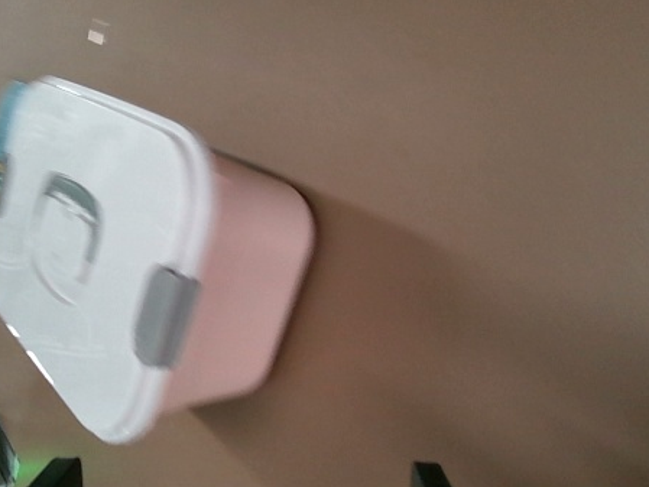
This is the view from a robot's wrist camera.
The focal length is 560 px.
> What's the depth of the spot at (234, 182) in this frame? Roughly is fine. Answer in a sentence.
Measured from the camera, the spot at (234, 182) is 390 millimeters away.
> I want to know how far the spot at (552, 320) is from the camera. Roughly is fine. Answer in a sentence.
As far as I can tell, the spot at (552, 320) is 353 millimeters from the camera.
> What's the z-distance of the spot at (466, 41) from the camera? Roughly is fine. Tell me briefly.
The depth at the spot at (466, 41) is 415 millimeters.
